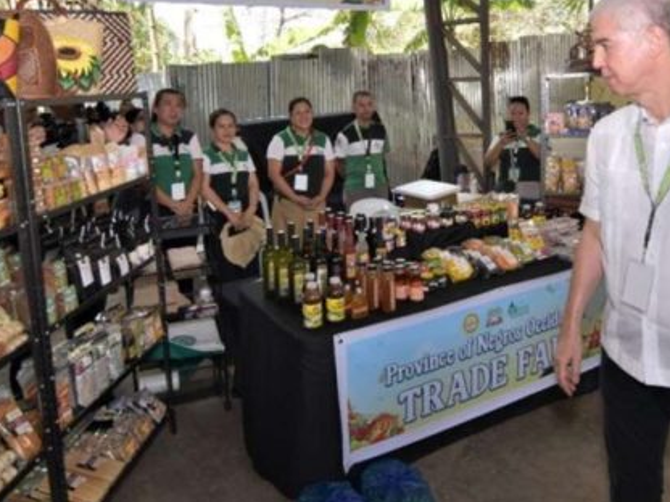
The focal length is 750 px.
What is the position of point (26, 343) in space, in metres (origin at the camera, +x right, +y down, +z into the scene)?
(-1.09, 0.33, 2.60)

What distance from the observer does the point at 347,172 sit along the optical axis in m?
6.14

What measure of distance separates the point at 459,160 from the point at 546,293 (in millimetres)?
5456

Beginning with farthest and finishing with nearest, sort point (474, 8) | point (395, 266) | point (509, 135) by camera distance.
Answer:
point (474, 8) > point (509, 135) > point (395, 266)

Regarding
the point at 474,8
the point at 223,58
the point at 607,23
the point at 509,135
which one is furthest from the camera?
the point at 223,58

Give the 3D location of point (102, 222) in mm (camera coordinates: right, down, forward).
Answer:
(-1106, -134, 3500)

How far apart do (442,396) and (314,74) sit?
6.33m

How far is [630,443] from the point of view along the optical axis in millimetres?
2079

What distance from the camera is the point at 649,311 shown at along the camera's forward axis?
6.38 feet

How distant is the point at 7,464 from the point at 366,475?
4.12 feet

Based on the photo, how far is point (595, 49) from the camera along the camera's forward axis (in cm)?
188

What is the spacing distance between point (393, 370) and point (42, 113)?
2.76 metres

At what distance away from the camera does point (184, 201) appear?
15.9 ft

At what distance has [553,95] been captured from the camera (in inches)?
385

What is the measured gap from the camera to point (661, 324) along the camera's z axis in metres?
1.92

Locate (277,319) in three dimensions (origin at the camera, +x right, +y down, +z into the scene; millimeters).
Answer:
(-236, 281, 3069)

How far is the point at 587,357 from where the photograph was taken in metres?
3.95

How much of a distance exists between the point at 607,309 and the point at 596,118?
3.40m

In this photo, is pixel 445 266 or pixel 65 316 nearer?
pixel 65 316

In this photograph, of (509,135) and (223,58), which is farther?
(223,58)

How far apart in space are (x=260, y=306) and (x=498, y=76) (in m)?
7.65

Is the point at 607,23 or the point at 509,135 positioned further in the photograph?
the point at 509,135

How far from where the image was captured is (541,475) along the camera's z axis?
3325mm
